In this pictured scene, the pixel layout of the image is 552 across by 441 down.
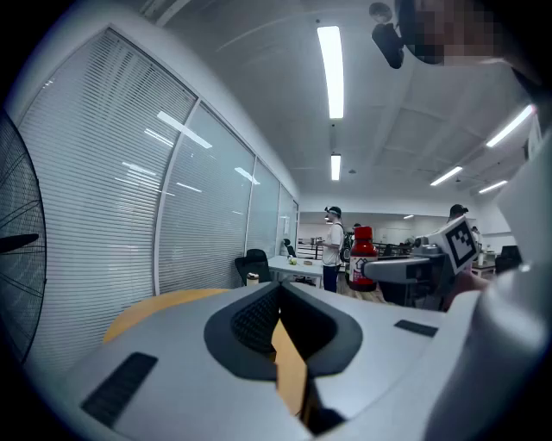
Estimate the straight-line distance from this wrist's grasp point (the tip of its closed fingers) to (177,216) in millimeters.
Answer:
1061

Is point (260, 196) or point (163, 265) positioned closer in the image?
point (163, 265)

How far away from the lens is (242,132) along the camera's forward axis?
147.6 centimetres

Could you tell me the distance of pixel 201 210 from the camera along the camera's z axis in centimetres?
105.4

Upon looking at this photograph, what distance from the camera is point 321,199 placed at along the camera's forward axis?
4329 mm

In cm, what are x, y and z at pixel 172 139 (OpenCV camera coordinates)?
(-77.4, -59.9, 72.6)

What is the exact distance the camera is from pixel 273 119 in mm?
2311

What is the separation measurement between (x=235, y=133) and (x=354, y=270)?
1.73 metres

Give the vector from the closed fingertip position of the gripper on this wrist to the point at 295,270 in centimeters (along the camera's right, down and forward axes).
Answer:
(24.1, 63.3, 157.1)

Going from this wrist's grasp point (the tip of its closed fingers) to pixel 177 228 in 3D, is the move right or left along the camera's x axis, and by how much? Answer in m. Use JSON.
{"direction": "left", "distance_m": 0.764}

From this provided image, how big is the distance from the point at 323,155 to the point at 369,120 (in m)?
1.55

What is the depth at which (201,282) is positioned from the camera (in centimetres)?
104.0

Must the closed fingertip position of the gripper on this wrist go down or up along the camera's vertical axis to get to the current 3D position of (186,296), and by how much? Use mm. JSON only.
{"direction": "down", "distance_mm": 463}

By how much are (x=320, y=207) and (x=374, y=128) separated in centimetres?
279.9

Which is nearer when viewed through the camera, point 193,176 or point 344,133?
point 193,176

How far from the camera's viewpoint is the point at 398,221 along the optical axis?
4.11 m

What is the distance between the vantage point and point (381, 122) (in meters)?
1.91

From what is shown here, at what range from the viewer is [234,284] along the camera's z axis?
1.47 metres

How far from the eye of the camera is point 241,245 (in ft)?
5.33

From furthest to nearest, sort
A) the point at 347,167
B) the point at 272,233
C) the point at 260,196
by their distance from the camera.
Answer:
the point at 347,167 → the point at 272,233 → the point at 260,196

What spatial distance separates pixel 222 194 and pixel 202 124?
2.312 feet

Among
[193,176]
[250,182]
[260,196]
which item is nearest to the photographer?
[193,176]

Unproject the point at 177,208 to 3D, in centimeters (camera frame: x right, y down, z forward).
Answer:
(-75.2, -9.2, 84.3)

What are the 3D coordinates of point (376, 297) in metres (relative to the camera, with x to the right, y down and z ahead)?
(2.022, 1.580, 2.037)

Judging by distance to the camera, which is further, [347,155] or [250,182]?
[347,155]

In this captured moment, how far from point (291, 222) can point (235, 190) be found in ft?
8.11

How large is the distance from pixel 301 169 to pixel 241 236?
3.28 meters
